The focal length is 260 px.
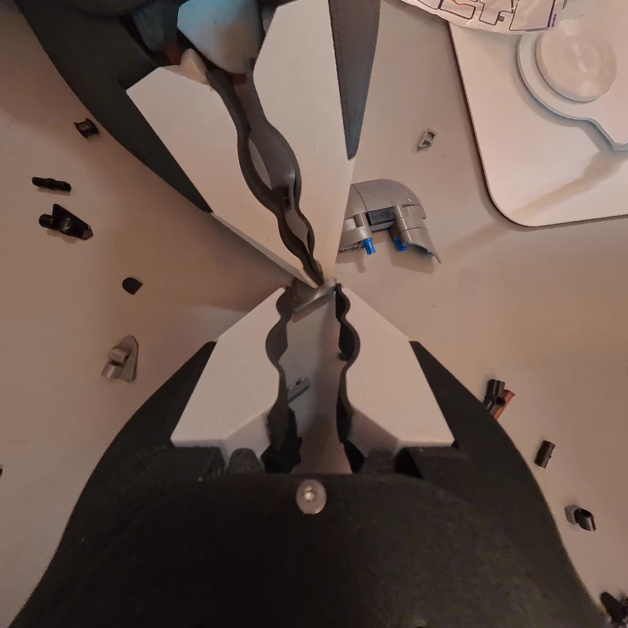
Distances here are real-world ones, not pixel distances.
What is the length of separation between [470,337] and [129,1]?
20.0 centimetres

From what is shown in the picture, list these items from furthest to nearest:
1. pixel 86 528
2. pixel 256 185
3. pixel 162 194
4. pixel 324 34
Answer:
1. pixel 162 194
2. pixel 256 185
3. pixel 324 34
4. pixel 86 528

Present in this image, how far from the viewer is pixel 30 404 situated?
0.135 metres

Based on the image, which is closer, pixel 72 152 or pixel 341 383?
pixel 341 383

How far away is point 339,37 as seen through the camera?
73mm

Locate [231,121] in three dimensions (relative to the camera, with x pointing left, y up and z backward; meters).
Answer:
(0.027, 0.062, -0.085)

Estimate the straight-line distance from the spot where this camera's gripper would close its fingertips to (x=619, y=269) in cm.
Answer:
21.9

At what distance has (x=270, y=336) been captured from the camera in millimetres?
96

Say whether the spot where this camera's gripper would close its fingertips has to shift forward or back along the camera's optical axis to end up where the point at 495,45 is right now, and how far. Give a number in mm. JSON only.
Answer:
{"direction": "forward", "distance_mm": 38}

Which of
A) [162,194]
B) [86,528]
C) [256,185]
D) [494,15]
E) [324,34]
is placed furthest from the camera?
[494,15]

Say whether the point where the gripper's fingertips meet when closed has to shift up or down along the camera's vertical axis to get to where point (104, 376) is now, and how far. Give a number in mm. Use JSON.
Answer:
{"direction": "down", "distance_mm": 47}

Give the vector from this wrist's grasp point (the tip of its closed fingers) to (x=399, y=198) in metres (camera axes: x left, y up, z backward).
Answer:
(-0.052, 0.056, -0.008)

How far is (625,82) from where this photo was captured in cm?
19.8

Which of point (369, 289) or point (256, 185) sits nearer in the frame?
point (256, 185)

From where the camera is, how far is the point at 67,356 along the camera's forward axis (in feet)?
0.459

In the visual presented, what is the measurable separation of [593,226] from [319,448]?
0.244 metres

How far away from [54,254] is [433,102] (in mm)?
256

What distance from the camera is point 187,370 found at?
0.267 feet

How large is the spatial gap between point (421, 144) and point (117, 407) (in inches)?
9.54

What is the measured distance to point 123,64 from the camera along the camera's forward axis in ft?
0.242

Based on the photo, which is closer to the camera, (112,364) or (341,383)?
(341,383)

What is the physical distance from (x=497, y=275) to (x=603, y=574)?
193 mm

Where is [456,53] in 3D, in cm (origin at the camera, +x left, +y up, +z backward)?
(-10.1, 18.4, -18.6)

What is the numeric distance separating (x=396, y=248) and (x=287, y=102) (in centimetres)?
10.9

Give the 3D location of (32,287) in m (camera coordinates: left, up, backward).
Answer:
(0.151, 0.014, -0.141)

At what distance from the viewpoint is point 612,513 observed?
0.166 metres

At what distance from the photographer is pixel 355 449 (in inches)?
5.97
